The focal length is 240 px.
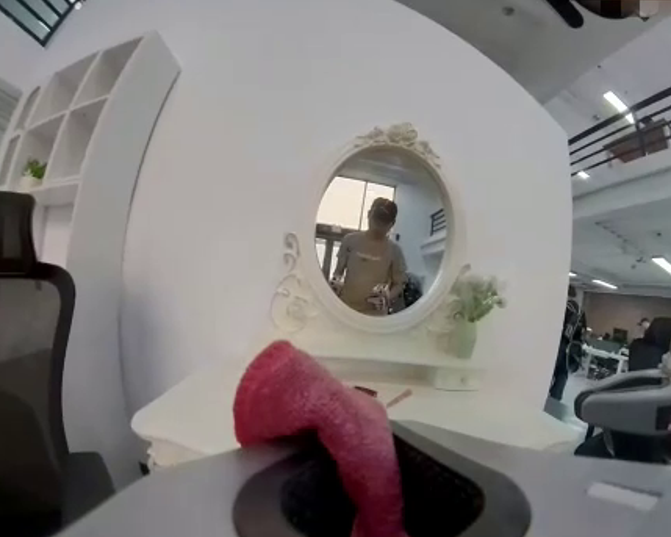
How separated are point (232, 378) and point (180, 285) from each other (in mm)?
412

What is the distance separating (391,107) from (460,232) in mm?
537

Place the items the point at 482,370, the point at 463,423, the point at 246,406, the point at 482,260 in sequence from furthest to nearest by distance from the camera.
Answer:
the point at 482,260 → the point at 482,370 → the point at 463,423 → the point at 246,406

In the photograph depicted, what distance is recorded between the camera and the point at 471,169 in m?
0.79

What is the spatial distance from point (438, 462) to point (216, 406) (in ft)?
1.74

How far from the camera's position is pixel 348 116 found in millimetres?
796

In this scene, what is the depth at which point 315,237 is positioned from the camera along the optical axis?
0.76 meters

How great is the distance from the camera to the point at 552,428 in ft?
1.15

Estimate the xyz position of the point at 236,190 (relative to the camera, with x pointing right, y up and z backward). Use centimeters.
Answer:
(-33.9, 27.1, -79.5)

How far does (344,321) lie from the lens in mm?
732

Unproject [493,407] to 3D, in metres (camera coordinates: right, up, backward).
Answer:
(0.435, -0.384, -0.491)

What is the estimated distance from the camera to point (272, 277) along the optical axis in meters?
0.76

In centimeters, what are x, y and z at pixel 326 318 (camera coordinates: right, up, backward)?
(-3.2, -15.7, -73.5)

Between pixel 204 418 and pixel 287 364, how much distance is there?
467 millimetres

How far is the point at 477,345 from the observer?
2.440 feet

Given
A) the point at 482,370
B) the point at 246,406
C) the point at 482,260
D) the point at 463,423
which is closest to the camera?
the point at 246,406

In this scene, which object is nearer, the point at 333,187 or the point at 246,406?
the point at 246,406

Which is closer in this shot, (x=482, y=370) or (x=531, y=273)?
(x=482, y=370)

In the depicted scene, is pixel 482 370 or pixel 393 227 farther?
pixel 393 227

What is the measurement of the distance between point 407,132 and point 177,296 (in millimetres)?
986

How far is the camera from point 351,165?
806 millimetres

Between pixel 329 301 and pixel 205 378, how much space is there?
41.6 centimetres

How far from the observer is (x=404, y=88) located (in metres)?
0.81
